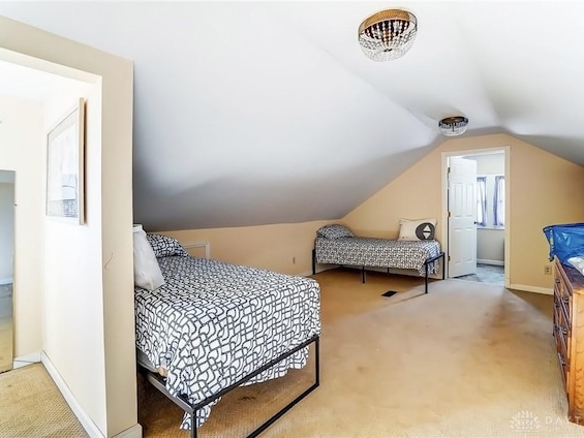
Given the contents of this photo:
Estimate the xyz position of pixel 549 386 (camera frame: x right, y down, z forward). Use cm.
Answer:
(168, 110, 200)

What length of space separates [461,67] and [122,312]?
2.52m

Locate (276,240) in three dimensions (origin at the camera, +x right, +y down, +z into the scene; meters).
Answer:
(-0.24, 0.32, 4.73)

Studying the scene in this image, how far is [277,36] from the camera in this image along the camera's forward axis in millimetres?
1772

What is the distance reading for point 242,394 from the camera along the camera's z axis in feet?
6.49

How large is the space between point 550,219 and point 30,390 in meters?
5.61

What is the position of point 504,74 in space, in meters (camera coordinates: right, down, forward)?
(1.36, -0.92, 1.96)

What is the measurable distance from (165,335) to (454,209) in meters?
4.69

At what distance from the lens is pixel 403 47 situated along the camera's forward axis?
1.56 meters

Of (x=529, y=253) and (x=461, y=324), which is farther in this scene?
(x=529, y=253)

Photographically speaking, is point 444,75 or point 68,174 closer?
point 68,174

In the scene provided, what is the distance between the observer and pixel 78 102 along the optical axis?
1660 millimetres

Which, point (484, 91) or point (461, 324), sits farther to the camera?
point (461, 324)

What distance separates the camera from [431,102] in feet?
9.38

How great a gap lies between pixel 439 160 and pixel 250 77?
3.82 meters

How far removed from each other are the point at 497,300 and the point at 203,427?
3686mm

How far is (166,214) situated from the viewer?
3208 mm

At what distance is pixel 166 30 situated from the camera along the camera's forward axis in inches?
58.3

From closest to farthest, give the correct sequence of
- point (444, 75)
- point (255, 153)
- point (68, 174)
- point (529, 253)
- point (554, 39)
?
point (554, 39), point (68, 174), point (444, 75), point (255, 153), point (529, 253)

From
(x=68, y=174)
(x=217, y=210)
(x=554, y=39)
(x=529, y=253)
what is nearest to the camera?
(x=554, y=39)

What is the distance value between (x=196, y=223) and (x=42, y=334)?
171 centimetres

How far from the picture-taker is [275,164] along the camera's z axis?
121 inches

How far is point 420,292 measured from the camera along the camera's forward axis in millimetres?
4144
